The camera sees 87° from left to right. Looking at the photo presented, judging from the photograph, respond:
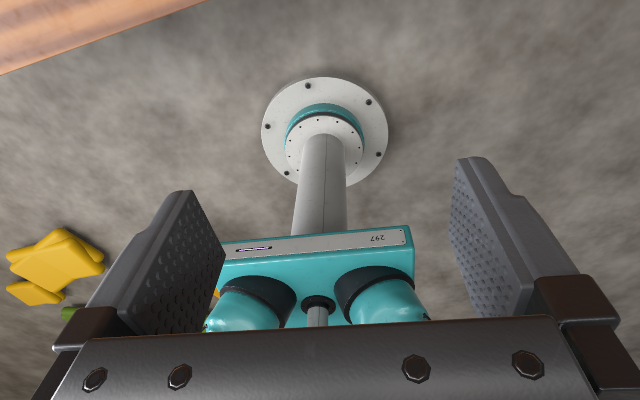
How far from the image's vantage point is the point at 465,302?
87.57 inches

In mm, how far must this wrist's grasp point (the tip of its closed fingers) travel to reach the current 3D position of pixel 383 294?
612

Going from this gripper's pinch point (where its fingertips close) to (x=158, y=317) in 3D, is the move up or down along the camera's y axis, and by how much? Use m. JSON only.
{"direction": "down", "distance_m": 0.029}

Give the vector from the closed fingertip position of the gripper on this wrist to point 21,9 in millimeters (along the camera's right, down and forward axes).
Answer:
(-446, -288, 367)

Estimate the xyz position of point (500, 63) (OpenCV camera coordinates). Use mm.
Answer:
(672, -508, 1248)

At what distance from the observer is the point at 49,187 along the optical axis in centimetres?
171.5

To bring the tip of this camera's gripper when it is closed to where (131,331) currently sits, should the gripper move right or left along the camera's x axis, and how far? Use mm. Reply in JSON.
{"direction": "left", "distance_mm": 53}

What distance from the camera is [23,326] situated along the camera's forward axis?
8.681ft

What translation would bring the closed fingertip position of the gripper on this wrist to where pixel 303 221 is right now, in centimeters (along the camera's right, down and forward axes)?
(-4.8, 5.5, 81.0)

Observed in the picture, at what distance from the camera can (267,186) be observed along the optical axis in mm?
1660

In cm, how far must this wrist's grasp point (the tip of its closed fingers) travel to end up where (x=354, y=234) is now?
64.3

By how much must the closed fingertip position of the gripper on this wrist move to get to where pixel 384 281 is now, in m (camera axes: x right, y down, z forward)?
(0.137, 0.170, 0.591)

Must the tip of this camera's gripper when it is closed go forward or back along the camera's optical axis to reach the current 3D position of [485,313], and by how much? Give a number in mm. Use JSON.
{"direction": "back", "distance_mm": 34}

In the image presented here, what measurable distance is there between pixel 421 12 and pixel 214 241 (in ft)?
4.168

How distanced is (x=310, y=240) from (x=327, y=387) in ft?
2.363

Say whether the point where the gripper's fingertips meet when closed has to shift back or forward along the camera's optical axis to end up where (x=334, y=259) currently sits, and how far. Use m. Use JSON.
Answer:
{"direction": "forward", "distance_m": 0.604}

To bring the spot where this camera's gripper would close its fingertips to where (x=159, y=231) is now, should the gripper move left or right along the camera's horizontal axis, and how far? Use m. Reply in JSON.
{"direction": "left", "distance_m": 0.054}

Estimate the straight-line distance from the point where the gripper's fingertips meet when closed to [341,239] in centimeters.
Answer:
63.6

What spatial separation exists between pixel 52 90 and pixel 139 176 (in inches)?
18.88

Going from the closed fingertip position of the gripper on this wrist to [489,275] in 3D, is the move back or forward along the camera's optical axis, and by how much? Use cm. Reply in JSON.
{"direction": "back", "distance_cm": 3.9}
